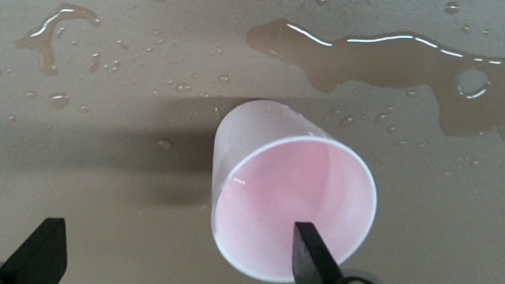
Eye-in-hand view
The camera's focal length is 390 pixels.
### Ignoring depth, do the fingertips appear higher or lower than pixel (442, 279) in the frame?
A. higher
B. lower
A.

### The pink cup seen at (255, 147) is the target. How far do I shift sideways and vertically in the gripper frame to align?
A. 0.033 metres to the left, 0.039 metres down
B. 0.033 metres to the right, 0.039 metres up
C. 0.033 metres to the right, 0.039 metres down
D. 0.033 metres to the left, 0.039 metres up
B.

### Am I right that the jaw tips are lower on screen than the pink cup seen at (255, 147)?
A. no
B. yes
B.

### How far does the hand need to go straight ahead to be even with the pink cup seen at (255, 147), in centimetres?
1.1 centimetres

